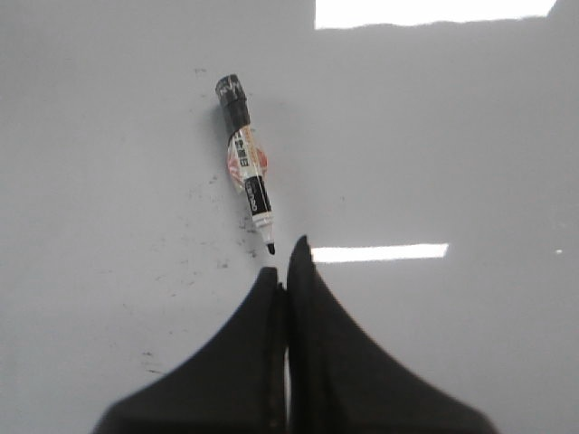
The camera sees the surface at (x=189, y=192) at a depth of 13 in.
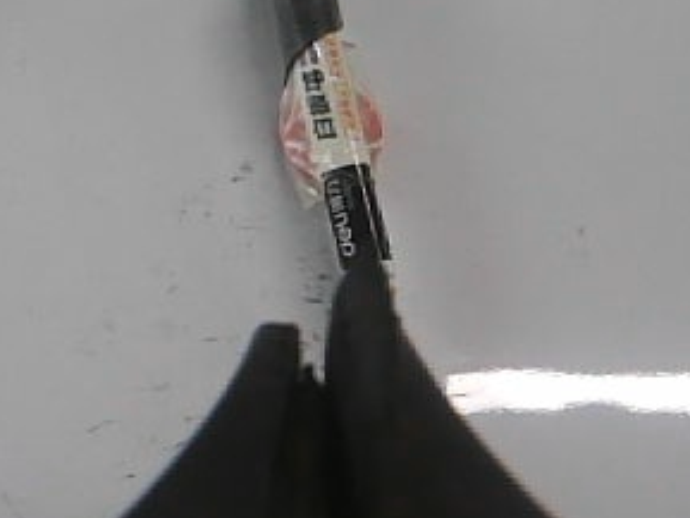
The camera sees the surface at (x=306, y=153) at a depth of 13 in.
